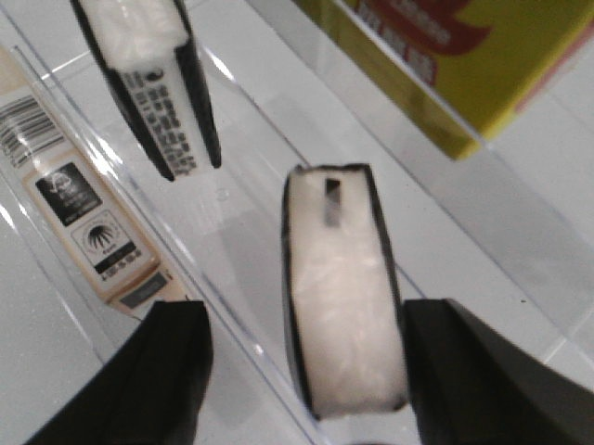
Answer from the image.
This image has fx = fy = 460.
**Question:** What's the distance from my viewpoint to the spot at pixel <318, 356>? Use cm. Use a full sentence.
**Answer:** Looking through the camera, the spot at pixel <318, 356> is about 9.6 cm away.

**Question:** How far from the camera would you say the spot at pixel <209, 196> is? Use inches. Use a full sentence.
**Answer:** The spot at pixel <209, 196> has a depth from the camera of 10.5 in.

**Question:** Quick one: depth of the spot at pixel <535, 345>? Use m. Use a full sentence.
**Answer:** The spot at pixel <535, 345> is at a depth of 0.254 m.

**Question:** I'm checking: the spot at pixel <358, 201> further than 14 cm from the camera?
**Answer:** No.

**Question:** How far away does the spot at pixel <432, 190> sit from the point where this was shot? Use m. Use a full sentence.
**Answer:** From the lens, the spot at pixel <432, 190> is about 0.281 m away.

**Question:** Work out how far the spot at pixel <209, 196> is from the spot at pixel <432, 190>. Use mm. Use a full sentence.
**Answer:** A string stretched from the spot at pixel <209, 196> to the spot at pixel <432, 190> would measure 136 mm.

